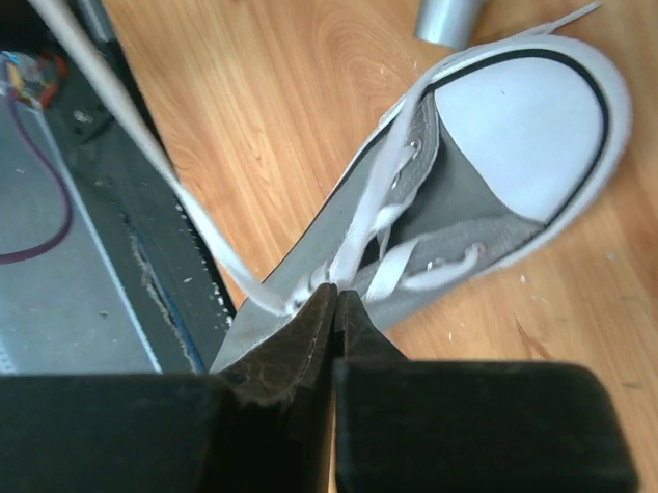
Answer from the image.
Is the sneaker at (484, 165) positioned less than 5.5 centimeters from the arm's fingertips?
no

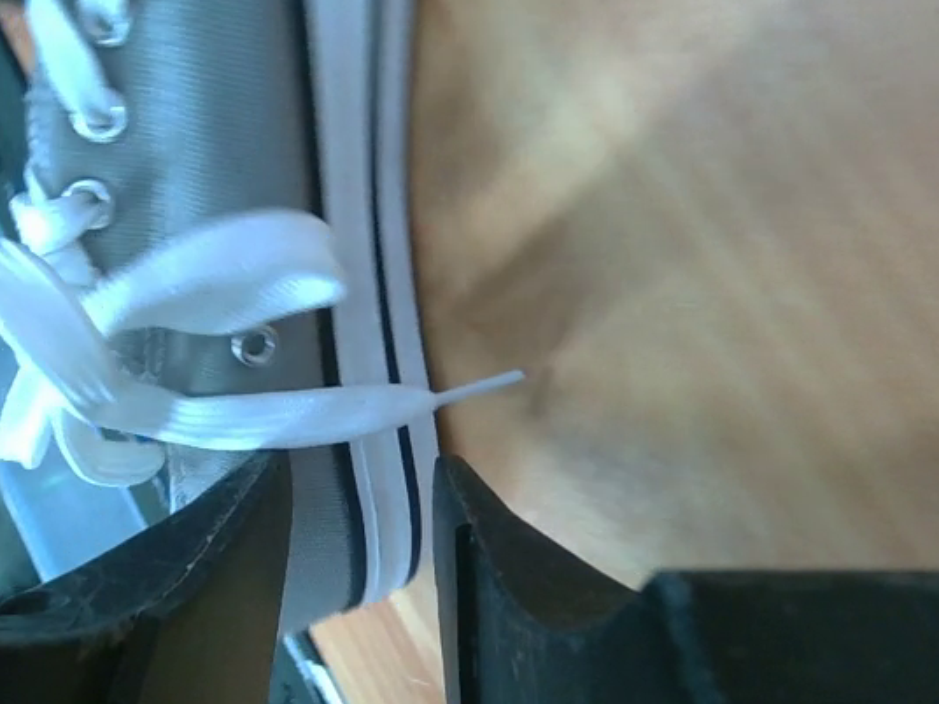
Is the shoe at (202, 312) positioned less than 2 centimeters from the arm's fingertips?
no

